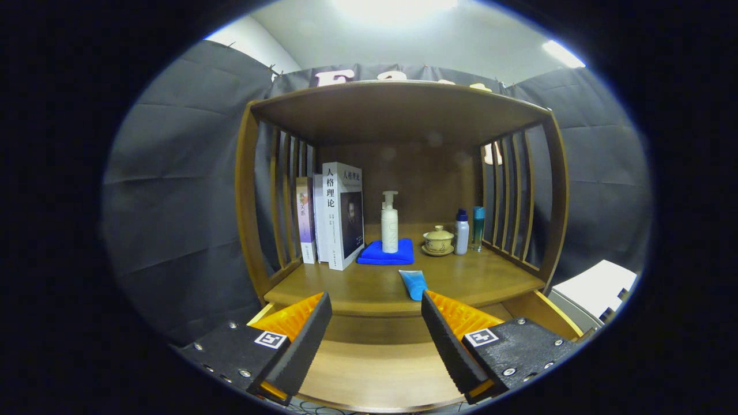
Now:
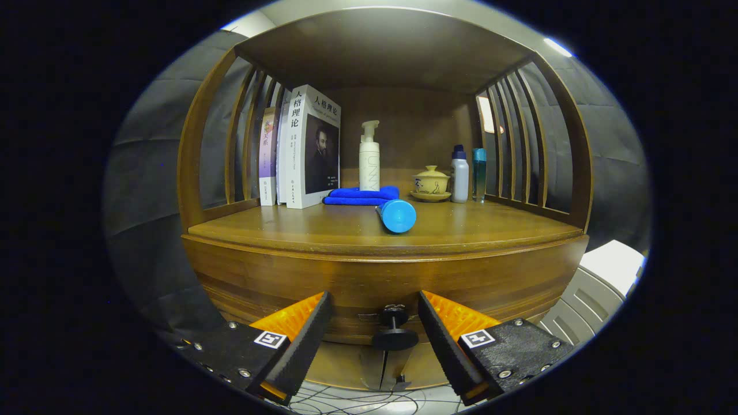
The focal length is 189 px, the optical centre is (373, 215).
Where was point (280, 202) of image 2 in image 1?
[321, 261]
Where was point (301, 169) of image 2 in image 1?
[340, 242]
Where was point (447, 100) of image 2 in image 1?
[455, 153]
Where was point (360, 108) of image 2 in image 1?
[377, 165]
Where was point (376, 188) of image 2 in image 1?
[395, 247]
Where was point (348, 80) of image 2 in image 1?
[366, 139]
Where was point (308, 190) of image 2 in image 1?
[345, 256]
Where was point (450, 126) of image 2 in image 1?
[456, 179]
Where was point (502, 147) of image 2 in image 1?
[499, 202]
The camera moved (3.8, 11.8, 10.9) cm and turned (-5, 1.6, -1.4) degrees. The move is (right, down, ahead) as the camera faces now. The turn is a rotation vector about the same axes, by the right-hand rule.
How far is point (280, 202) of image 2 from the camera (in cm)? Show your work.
Match in image 1: (321, 261)
Lens distortion: too large to triangulate
Depth ≈ 33.9 cm
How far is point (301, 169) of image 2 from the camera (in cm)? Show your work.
Match in image 1: (340, 242)
Lens distortion: too large to triangulate
Depth ≈ 29.3 cm
